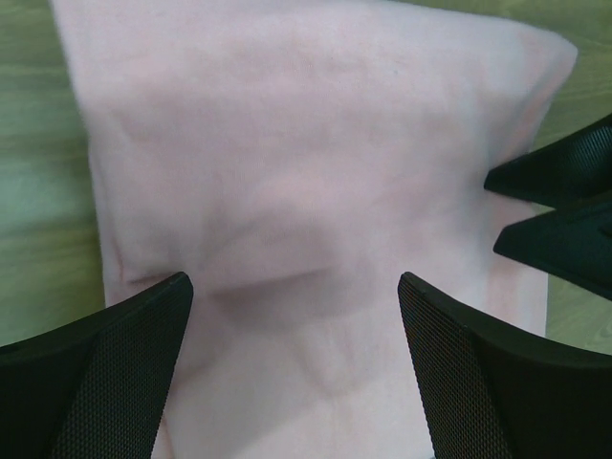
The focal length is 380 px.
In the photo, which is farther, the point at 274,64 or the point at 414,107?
the point at 414,107

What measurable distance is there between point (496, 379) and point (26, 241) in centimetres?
15.6

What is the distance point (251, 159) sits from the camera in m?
0.170

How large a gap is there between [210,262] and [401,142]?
0.396 feet

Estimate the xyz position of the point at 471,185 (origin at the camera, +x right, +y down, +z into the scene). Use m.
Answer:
(0.103, -0.030, 0.236)

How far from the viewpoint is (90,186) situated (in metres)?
0.143

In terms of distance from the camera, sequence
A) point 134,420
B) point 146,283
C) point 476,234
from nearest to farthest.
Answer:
point 134,420 → point 146,283 → point 476,234

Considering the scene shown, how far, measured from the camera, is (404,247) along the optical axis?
0.221 meters

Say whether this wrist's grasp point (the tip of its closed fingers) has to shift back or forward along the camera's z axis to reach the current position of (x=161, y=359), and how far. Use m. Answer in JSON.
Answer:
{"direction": "back", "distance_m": 0.030}

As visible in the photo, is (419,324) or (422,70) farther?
(422,70)

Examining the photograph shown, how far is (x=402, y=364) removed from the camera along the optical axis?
231 millimetres

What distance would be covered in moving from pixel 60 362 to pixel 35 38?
118 millimetres

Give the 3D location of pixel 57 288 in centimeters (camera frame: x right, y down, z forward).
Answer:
(-9.7, 2.1, 14.3)

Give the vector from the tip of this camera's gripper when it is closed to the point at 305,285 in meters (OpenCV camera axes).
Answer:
(0.005, 0.008, 0.046)

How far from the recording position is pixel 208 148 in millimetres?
160

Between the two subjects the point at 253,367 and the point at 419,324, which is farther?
the point at 253,367

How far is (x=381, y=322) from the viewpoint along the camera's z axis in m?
0.223

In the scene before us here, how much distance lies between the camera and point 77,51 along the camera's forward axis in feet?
0.431

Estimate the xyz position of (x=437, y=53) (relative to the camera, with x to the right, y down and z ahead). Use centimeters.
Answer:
(7.1, -9.9, 20.4)

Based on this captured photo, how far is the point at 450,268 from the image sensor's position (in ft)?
0.777

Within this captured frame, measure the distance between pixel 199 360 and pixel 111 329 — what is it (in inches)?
3.60

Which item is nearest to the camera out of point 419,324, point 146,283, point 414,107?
point 419,324

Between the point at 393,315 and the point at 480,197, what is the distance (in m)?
0.095

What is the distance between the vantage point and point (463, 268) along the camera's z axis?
241mm

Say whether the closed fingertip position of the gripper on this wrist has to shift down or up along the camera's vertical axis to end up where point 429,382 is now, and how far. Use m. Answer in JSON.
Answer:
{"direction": "down", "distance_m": 0.027}

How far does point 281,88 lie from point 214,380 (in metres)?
0.140

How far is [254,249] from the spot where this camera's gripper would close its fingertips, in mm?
37
